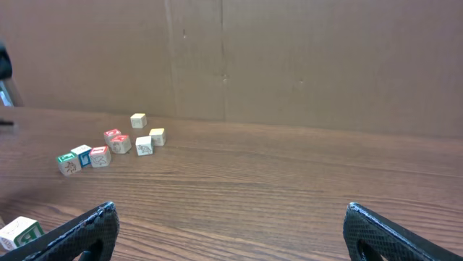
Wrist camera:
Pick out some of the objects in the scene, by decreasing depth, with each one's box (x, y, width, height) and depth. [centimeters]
- white block: [130, 113, 17, 15], 61.1 cm
- white block: [149, 128, 17, 18], 52.2 cm
- white block: [103, 129, 19, 17], 52.2 cm
- white block: [111, 135, 21, 19], 49.8 cm
- white block: [136, 136, 17, 20], 48.7 cm
- white block: [71, 145, 21, 22], 45.8 cm
- white block: [90, 146, 21, 21], 45.5 cm
- white block: [56, 152, 26, 24], 43.8 cm
- white block: [0, 217, 44, 33], 28.4 cm

